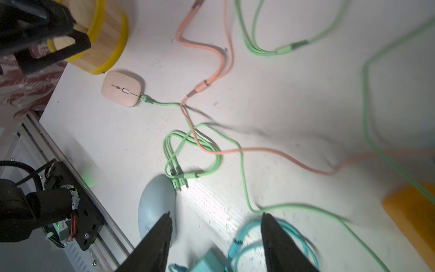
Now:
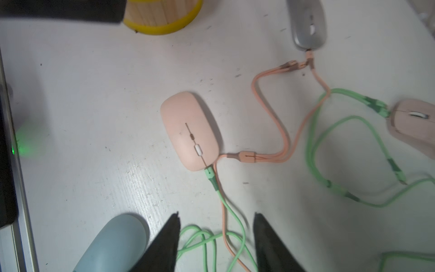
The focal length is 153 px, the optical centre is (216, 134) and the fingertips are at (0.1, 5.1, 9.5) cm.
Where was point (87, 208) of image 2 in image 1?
[134, 190]
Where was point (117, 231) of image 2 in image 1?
[150, 186]
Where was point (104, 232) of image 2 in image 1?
[144, 191]
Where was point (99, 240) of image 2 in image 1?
[142, 196]
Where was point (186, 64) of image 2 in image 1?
[138, 63]
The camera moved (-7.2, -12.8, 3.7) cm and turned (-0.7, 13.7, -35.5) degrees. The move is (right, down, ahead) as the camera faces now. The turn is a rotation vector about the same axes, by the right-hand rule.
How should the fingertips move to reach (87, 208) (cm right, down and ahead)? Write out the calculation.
Match in image 1: (134, 190)
Lens distortion: small
With the camera's turn undone = (134, 190) rotated by (0.7, -13.7, 35.5) degrees = (59, 117)
Parallax in y = 117 − 208 = -91 px
Pixels from centre = 117 − 134 = -17 px
Depth = (focal length × move down − pixels from centre × move ahead) ÷ parallax = (153 × (-12.8) − (-17) × 3.7) ÷ (-91) = (-1958.4 − (-62.9)) ÷ (-91) = -1895.5 ÷ (-91) = 20.8 cm
Right of the camera ≈ -17.6 cm
Down from the camera ≈ 9.5 cm
Offset = (right, down, depth) − fingertips = (-17.6, 9.5, 20.8) − (0.1, 5.1, 9.5) = (-17.7, 4.4, 11.3) cm
Between the fingers? no
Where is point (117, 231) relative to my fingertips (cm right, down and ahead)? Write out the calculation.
Match in image 1: (150, 186)
Lens distortion: small
With the camera's turn undone = (150, 186) rotated by (0.7, -13.7, 35.5) degrees = (81, 124)
Parallax in y = 124 − 231 = -107 px
Pixels from centre = 124 − 134 = -10 px
Depth = (focal length × move down − pixels from centre × move ahead) ÷ parallax = (153 × (-12.8) − (-10) × 3.7) ÷ (-107) = (-1958.4 − (-37)) ÷ (-107) = -1921.4 ÷ (-107) = 18.0 cm
Right of the camera ≈ -11.7 cm
Down from the camera ≈ 10.7 cm
Offset = (right, down, depth) − fingertips = (-11.7, 10.7, 18.0) − (0.1, 5.1, 9.5) = (-11.8, 5.6, 8.5) cm
Between the fingers? no
